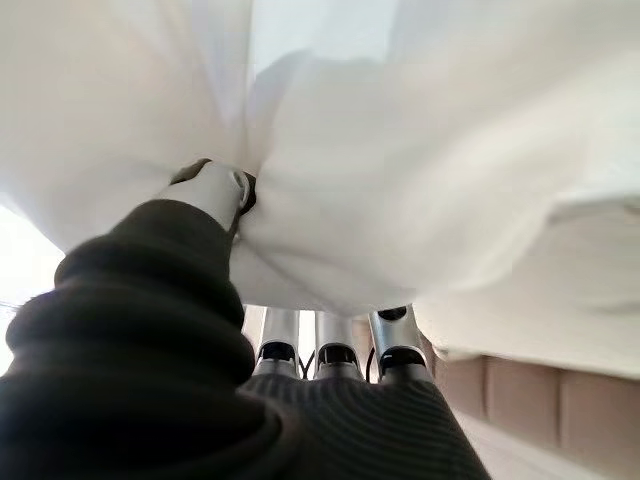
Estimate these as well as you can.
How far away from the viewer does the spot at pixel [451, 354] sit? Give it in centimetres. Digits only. 89.4
